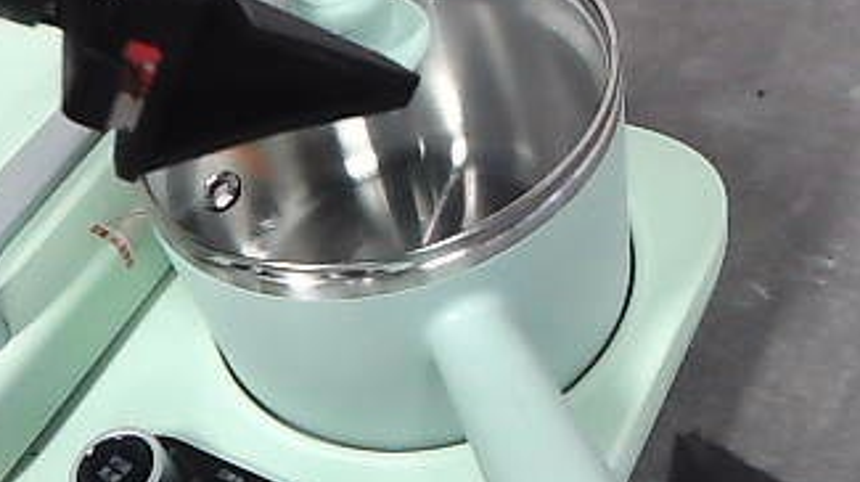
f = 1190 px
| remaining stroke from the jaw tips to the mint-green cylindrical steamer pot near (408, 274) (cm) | 19 |
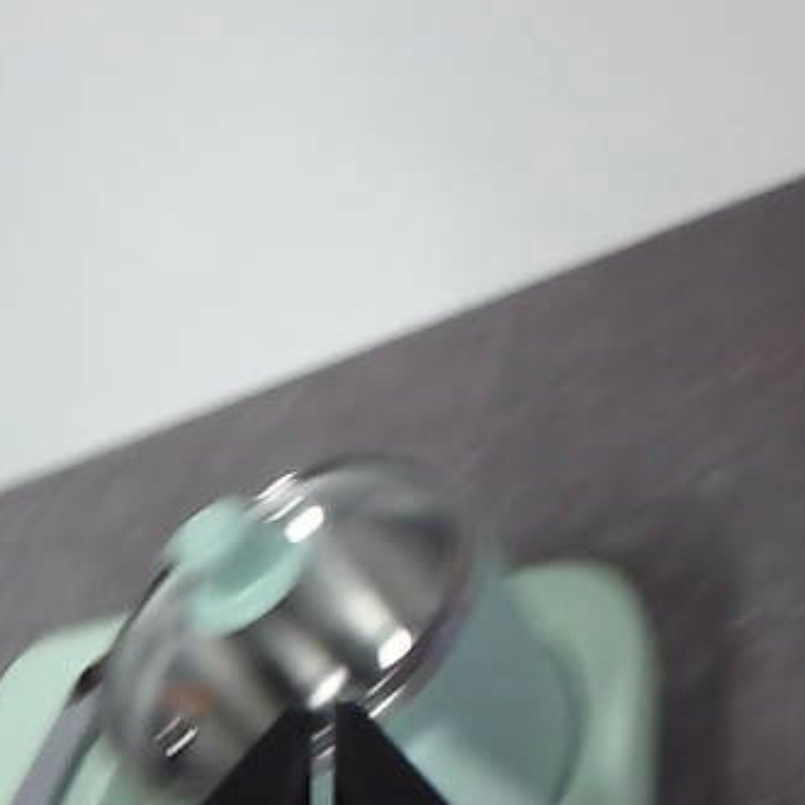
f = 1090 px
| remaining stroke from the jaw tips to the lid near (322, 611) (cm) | 27 |
